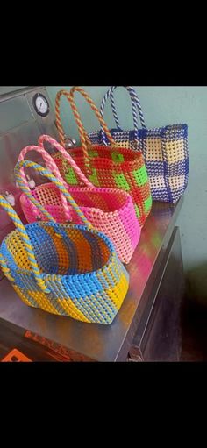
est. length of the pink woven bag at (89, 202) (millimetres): 416
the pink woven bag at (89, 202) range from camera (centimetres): 110.8
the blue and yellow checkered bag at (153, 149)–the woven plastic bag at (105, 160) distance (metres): 0.178
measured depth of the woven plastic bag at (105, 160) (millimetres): 1127
